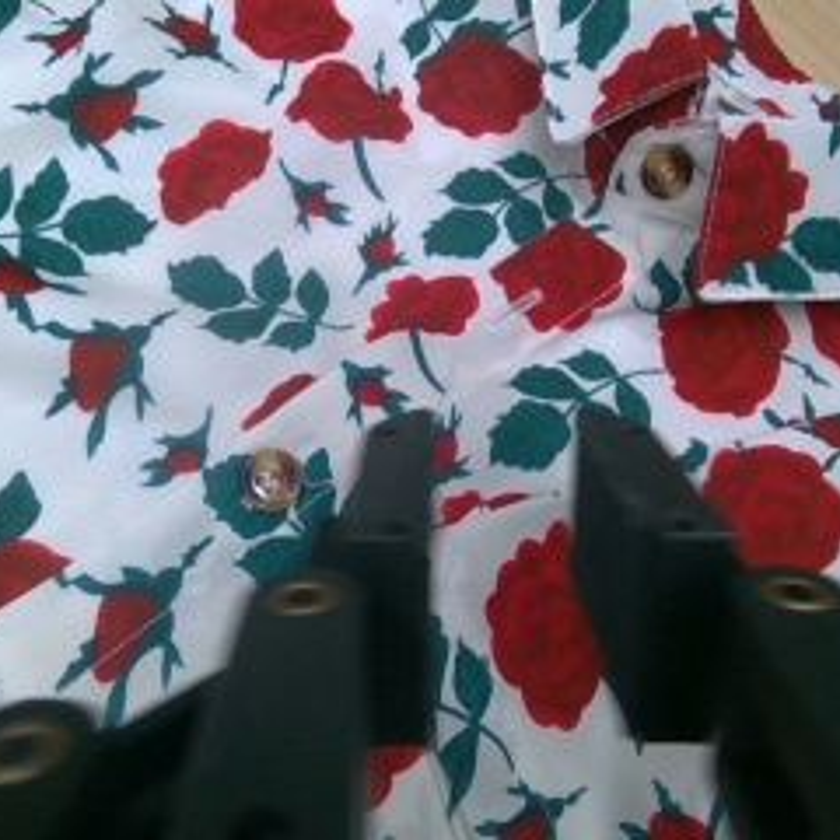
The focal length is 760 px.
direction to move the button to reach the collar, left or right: right
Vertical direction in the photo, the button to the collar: up.
